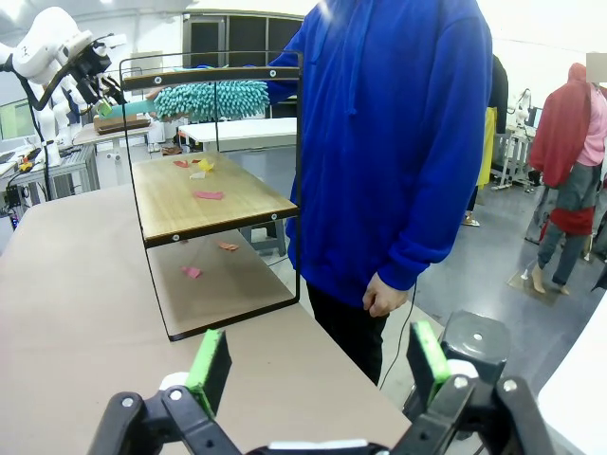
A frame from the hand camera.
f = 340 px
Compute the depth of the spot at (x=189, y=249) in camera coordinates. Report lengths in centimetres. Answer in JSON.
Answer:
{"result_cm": 66.9}
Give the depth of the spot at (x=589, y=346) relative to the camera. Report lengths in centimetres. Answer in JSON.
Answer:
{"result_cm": 40.0}
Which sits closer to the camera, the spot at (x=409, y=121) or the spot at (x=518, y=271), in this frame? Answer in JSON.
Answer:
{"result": "spot at (x=409, y=121)"}
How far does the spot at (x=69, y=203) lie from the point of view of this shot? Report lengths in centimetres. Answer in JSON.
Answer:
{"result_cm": 89.7}
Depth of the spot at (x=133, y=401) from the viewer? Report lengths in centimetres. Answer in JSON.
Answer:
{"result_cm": 8.5}
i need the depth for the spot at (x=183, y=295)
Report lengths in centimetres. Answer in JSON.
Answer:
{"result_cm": 53.7}
